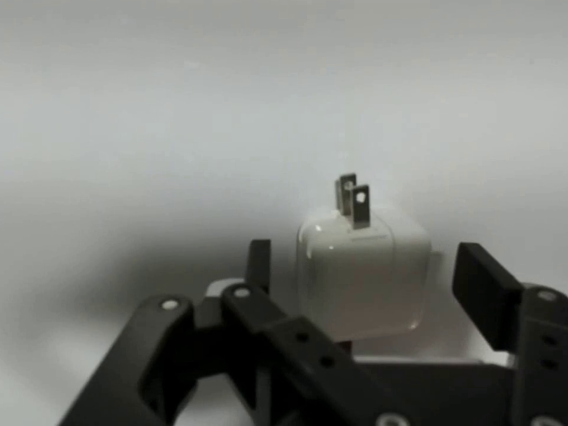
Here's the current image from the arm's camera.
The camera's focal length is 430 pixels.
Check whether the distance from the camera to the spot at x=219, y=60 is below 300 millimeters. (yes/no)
Yes.
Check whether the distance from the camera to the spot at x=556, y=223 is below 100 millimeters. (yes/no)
No.
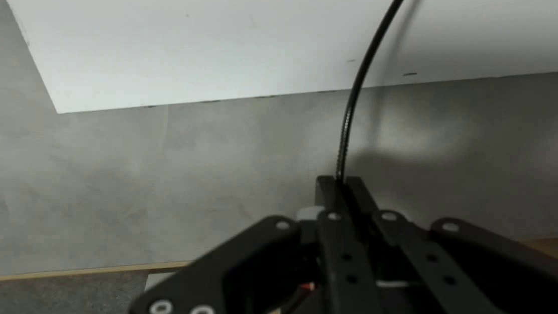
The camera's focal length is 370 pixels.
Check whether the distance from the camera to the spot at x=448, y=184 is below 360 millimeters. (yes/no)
Yes.
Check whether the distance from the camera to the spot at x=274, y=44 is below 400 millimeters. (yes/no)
Yes.
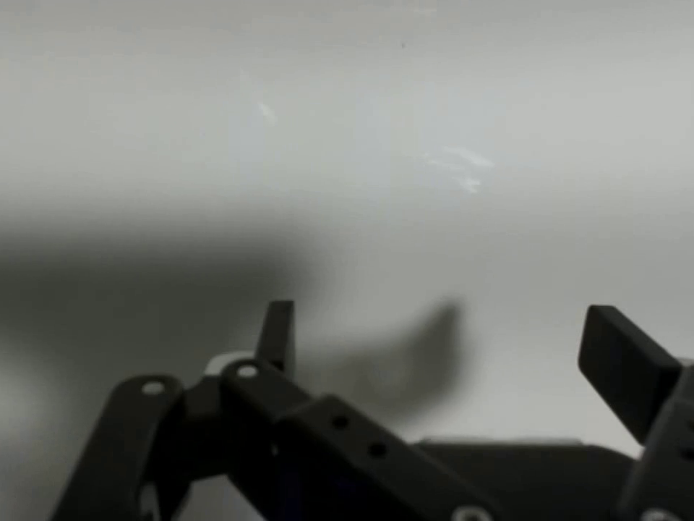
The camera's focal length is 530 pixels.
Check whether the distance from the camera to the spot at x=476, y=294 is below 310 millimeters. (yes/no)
Yes.
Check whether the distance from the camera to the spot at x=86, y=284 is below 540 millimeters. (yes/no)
Yes.
